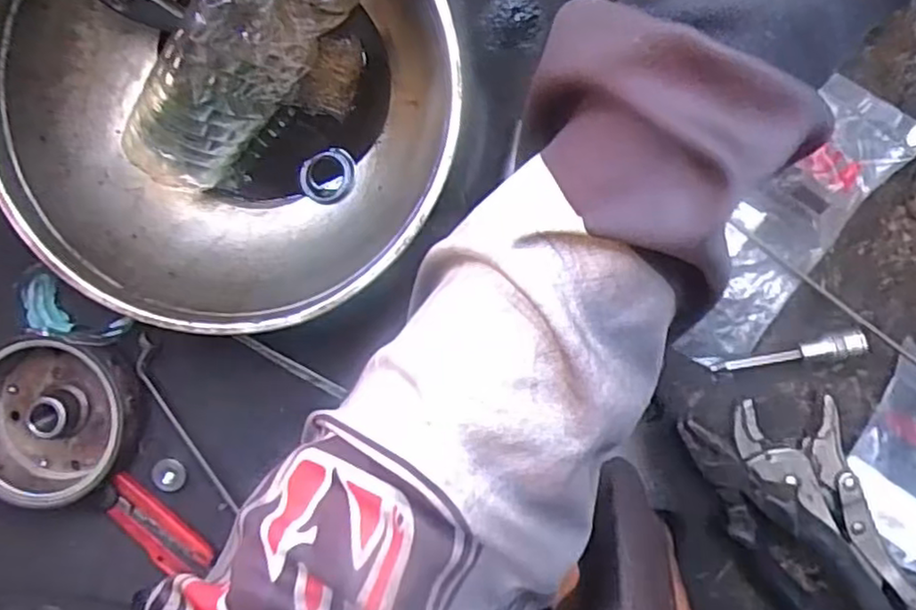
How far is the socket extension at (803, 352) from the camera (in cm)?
45.6
